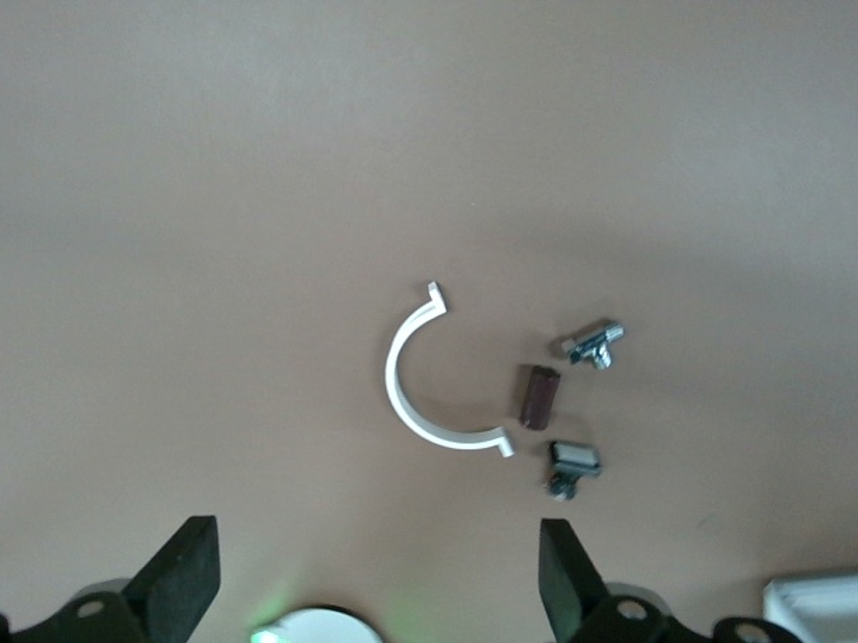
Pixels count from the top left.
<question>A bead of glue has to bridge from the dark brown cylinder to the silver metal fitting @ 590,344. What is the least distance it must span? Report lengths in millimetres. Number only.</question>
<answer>18</answer>
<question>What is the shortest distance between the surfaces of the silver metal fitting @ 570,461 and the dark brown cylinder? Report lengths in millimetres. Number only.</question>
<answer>31</answer>
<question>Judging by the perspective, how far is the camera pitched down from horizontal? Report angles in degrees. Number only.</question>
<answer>72</answer>
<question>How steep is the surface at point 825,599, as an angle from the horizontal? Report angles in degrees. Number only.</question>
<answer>29</answer>
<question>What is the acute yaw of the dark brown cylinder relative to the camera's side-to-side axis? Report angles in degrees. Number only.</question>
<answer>81</answer>
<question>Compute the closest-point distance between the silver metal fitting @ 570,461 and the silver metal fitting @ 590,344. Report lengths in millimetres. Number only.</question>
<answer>91</answer>
